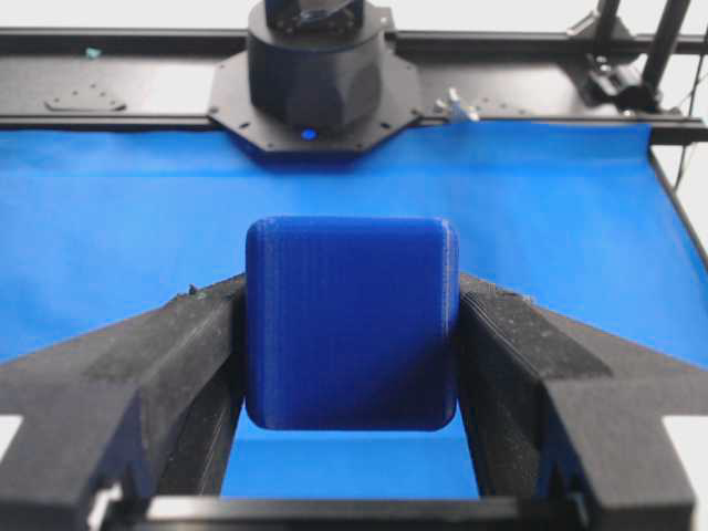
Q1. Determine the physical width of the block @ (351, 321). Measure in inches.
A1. ~1.4 in

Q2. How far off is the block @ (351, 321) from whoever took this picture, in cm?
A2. ~11.3 cm

